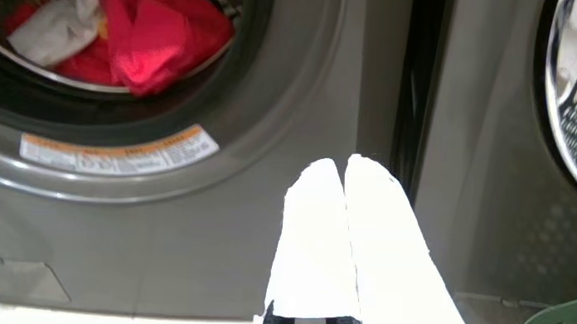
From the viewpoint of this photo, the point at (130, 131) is 605 millimeters away.
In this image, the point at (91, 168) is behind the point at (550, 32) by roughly 217 millimeters.
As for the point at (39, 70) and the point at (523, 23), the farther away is the point at (39, 70).
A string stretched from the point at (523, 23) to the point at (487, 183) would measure 179 millimeters.
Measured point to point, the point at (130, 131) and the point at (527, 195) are 430 millimeters apart.
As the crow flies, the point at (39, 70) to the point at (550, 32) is 569 millimeters.
